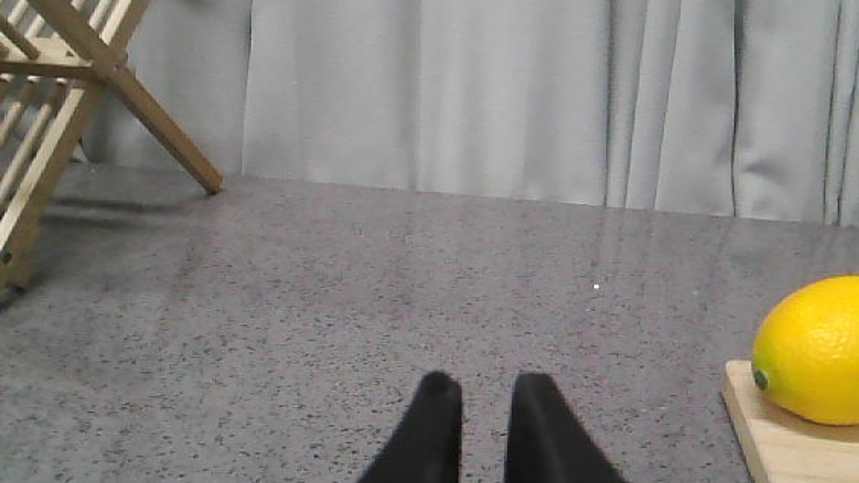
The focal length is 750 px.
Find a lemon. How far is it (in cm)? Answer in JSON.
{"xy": [846, 349], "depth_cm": 33.4}
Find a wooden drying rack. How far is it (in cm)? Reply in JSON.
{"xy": [76, 47], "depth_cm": 50.8}
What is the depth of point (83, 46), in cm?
50.8
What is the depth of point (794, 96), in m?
0.676
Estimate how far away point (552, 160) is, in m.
0.728
